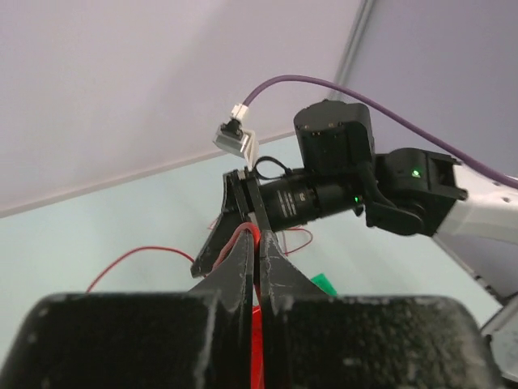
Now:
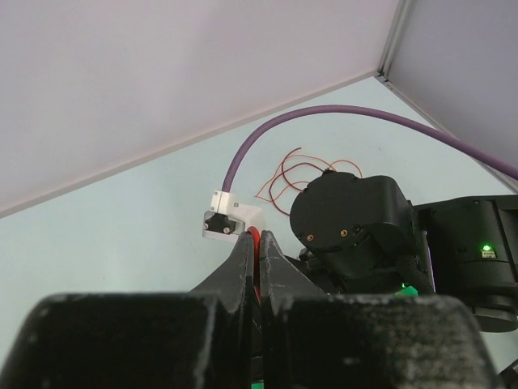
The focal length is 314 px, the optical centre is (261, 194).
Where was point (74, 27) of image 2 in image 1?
[46, 56]
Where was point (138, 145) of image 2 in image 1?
[92, 173]
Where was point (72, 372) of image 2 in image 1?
on the gripper
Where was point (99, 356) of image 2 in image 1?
on the gripper
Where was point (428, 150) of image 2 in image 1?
hidden
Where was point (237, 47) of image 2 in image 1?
[199, 92]
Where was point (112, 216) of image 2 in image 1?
[58, 242]
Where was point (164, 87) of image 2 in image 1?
[127, 120]
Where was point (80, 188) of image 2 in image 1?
[23, 212]
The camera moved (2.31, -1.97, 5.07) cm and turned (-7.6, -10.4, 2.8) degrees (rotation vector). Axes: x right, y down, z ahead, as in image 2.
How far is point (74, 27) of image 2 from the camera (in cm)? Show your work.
Match in image 1: (46, 56)
Lens distortion: small
Without the rotation = (46, 56) rotated by (7.6, 10.4, -2.8) degrees = (104, 30)
Disparity in x = 104 - 74 = 30 px
Pixels from centre = 104 - 261 = -157 px
Depth = (focal length × move right - pixels from centre × move ahead) / disparity = (314 × 2.31 - (-157) × 5.07) / 30 = (725.34 - (-795.99)) / 30 = 1521.33 / 30 = 50.7 cm
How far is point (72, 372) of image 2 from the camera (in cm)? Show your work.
Match in image 1: it moves with the camera, so can't triangulate
Depth ≈ 2.9 cm
